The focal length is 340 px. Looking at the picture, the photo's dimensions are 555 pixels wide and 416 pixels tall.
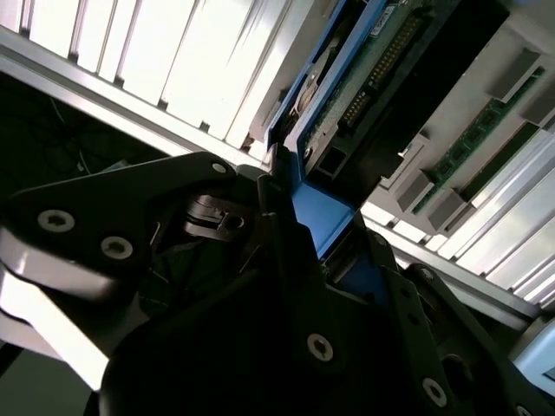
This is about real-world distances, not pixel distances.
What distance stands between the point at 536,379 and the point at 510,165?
252 millimetres

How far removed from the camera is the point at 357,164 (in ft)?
0.407

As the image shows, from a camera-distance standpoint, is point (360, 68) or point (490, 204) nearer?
point (360, 68)

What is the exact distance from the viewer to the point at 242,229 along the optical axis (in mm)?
111

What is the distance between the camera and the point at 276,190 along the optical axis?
0.378 ft

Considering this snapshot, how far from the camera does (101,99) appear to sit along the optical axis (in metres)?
0.297

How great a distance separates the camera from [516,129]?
0.273 metres

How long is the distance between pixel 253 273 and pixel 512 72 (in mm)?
269

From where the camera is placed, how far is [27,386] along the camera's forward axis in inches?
45.42

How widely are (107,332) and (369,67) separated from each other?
4.41 inches

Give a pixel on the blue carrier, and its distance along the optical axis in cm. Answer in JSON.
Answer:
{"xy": [320, 207], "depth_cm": 12.9}

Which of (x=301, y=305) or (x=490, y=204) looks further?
(x=490, y=204)

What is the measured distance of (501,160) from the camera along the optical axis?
0.282 meters

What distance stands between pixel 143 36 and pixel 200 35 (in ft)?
0.152

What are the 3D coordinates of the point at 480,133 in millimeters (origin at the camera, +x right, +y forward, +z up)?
(158, 263, 57)

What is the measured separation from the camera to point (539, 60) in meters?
0.233

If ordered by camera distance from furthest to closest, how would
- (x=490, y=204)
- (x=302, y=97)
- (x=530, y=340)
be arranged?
(x=530, y=340) > (x=490, y=204) > (x=302, y=97)

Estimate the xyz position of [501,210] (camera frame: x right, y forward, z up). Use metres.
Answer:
(0.214, 0.322, -0.004)
